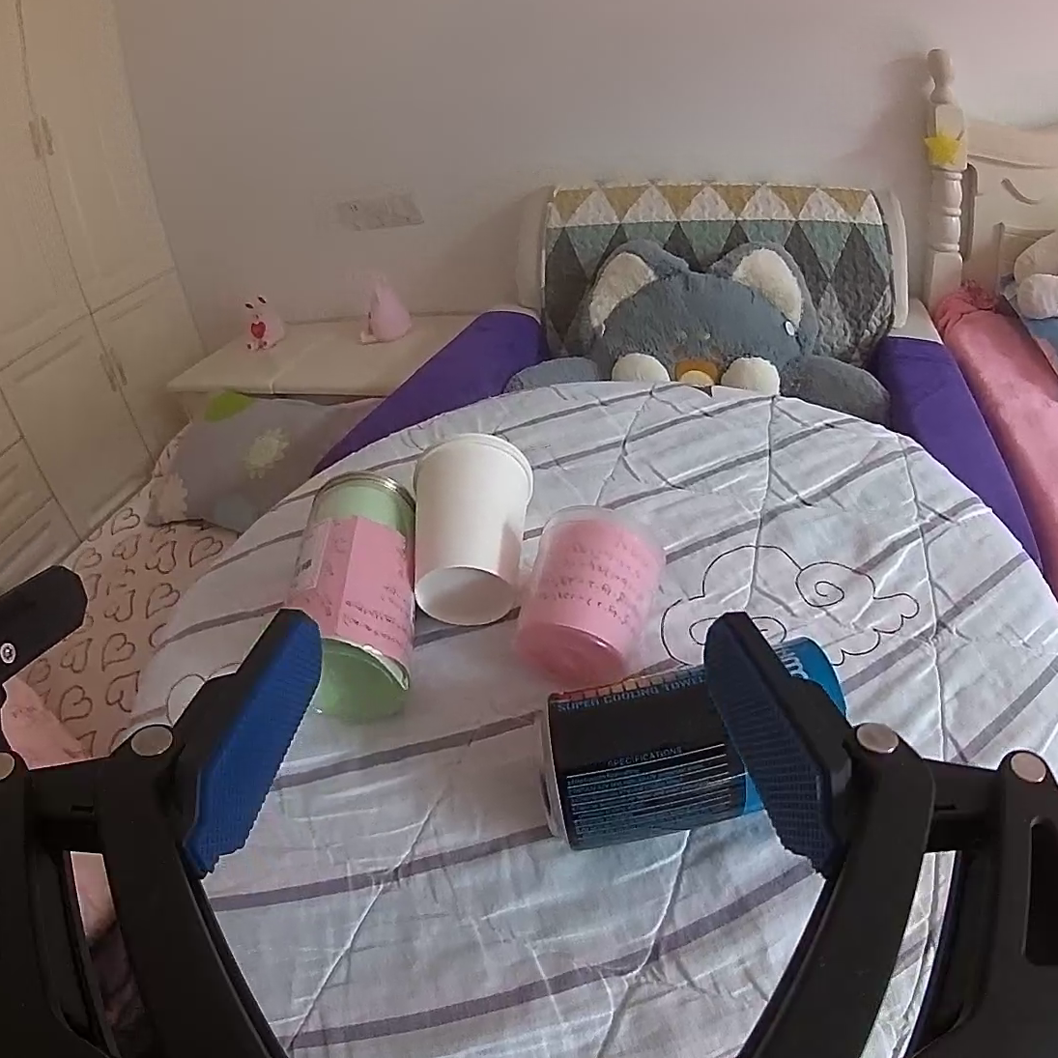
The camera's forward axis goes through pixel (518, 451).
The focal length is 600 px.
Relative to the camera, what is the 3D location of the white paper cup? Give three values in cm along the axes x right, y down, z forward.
(-2.1, 3.3, 30.7)
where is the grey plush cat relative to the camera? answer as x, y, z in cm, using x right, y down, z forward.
(31.0, -22.0, 88.8)
